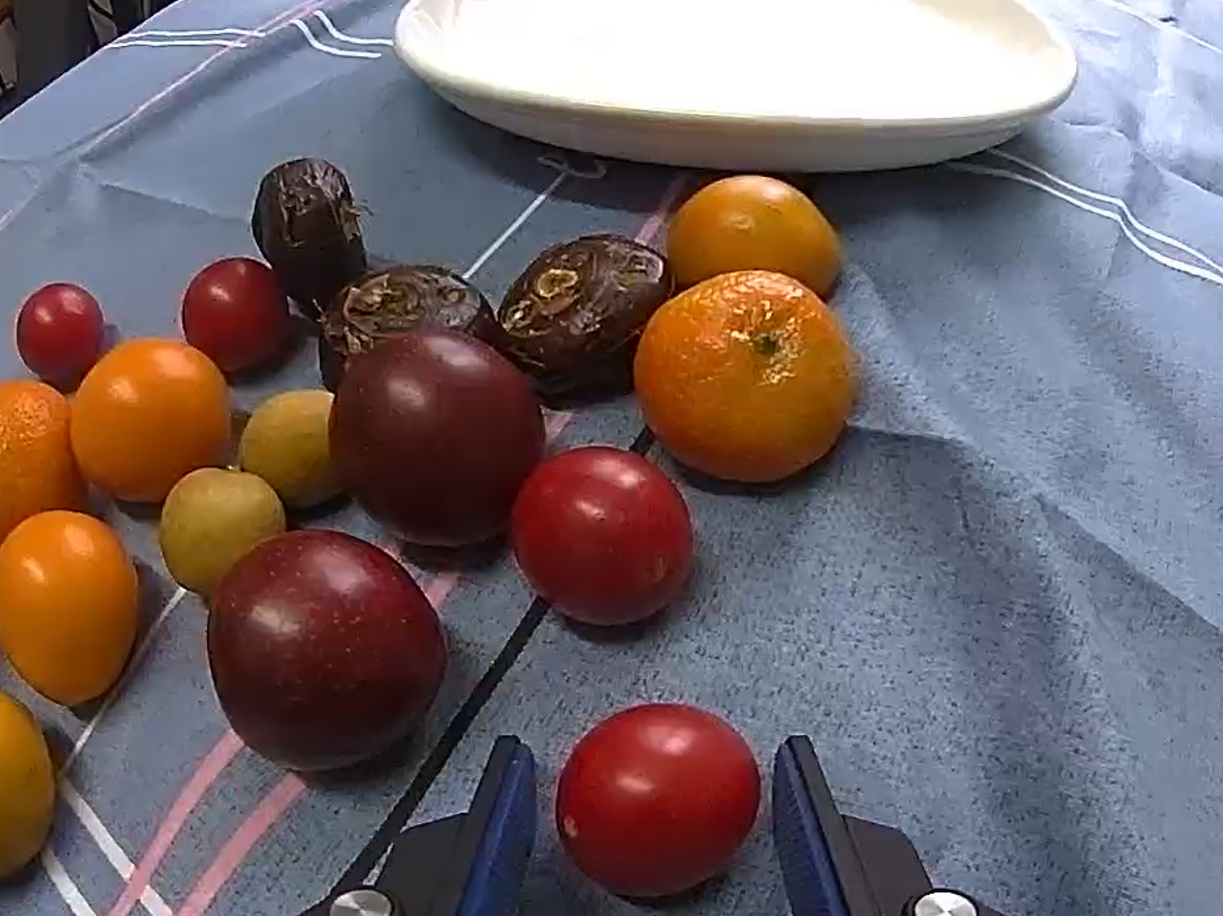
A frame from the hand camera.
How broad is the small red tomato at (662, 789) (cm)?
Approximately 2.9cm.
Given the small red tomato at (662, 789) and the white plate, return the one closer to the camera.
I'd say the small red tomato.
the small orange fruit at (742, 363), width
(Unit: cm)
I'd estimate 4.1cm.
